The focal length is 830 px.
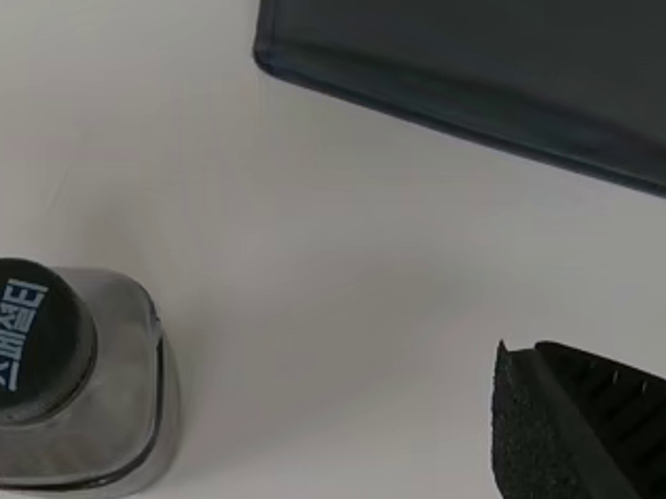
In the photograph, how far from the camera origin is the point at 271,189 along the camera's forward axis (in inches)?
15.34

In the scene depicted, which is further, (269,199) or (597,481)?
(269,199)

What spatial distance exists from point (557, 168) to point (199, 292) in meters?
0.180

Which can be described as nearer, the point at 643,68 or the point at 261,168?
the point at 643,68

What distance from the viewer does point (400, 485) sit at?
1.137 feet

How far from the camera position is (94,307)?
0.227 metres

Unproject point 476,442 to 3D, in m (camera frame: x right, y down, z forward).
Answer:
(0.061, 0.083, 0.356)

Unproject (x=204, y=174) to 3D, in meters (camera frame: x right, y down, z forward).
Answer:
(-0.061, -0.035, 0.389)

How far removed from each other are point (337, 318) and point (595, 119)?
14.1 cm

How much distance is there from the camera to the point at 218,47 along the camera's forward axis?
0.415m

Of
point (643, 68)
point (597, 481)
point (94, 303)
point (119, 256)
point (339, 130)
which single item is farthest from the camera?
point (339, 130)

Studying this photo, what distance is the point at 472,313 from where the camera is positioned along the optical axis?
1.237 feet

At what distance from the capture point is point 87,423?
0.711 ft

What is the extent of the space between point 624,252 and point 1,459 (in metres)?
0.292

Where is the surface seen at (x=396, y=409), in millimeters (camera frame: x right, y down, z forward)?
(27, 69, 358)

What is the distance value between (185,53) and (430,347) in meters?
0.186

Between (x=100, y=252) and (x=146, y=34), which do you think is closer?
(x=100, y=252)

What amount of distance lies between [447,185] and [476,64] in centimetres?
6.2

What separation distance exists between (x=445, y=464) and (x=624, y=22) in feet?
0.608

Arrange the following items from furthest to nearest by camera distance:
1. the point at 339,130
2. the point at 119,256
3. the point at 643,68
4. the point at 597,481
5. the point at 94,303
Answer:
the point at 339,130 → the point at 119,256 → the point at 643,68 → the point at 94,303 → the point at 597,481

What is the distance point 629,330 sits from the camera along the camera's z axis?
38.1 cm

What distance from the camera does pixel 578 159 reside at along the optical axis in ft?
1.302

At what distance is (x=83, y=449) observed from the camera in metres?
0.220
